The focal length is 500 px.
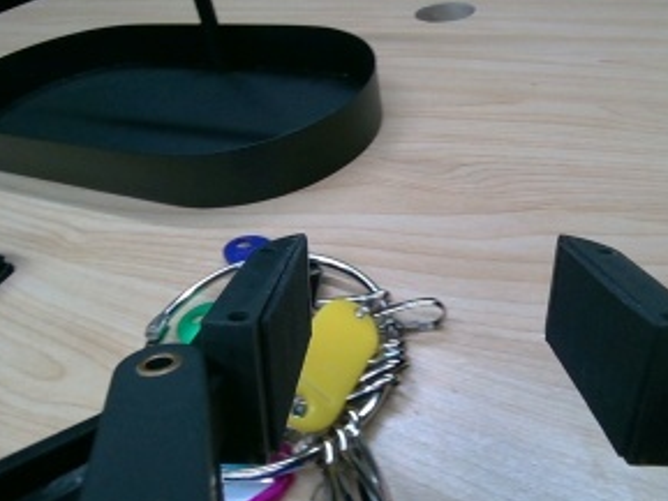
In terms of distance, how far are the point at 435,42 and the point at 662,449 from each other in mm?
348

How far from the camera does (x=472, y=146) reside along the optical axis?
252 mm

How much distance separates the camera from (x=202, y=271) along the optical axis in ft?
0.71

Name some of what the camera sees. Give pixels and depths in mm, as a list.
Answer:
- black tray (248, 153): 229 mm

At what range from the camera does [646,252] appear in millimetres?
177

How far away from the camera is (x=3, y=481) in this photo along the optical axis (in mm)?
65

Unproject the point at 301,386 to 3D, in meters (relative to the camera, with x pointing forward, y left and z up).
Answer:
(0.136, 0.008, -0.037)

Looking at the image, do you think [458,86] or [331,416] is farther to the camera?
[458,86]

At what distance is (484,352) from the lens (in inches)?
6.28

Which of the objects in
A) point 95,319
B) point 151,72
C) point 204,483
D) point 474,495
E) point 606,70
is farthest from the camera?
point 151,72

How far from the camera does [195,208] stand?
0.25 meters

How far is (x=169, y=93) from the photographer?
1.196ft

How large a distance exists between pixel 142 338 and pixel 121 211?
0.307 ft

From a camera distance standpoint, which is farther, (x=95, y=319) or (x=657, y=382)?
(x=95, y=319)

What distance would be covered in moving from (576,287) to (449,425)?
0.07 m

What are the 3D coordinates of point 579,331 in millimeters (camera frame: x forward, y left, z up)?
(85, -44, -14)

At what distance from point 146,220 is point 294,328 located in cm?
18.5

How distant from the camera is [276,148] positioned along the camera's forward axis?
23.1 centimetres
